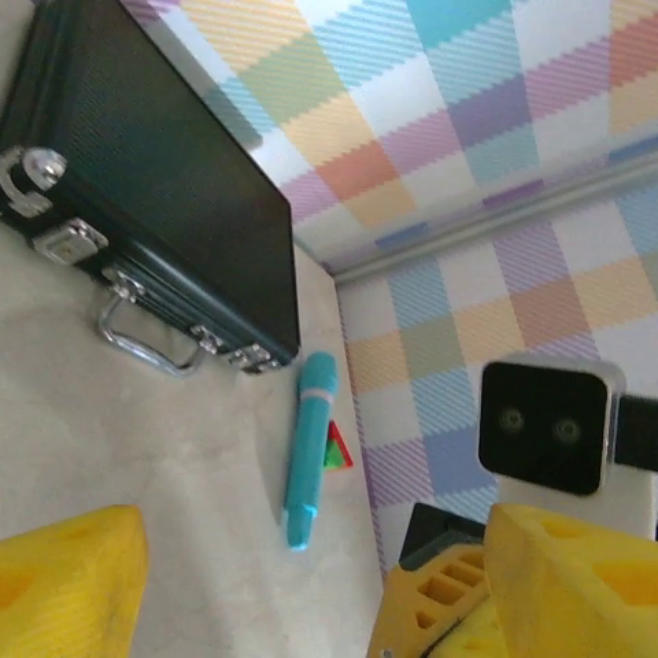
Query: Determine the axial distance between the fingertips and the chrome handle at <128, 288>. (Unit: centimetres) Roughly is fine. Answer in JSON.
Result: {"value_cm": 28}
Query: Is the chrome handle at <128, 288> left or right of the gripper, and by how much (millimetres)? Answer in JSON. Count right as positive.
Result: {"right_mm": -126}
